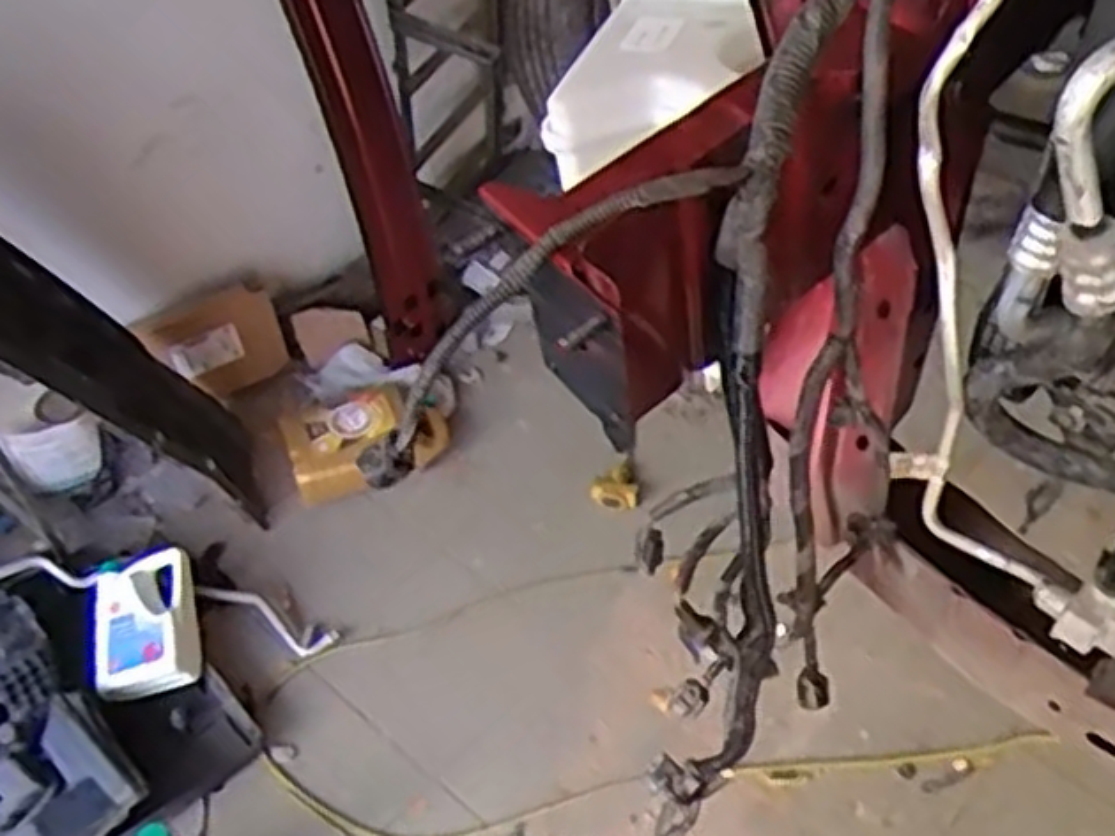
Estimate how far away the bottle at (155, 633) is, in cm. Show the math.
Opposite edges: (148, 553), (148, 697)
Real span ≈ 22.1 cm
Apparent span = 697 − 553 = 144 px
Focal length ≈ 1140 px
Depth = focal length × real span ÷ apparent span = 1140 × 22.1 ÷ 144 = 175.0 cm
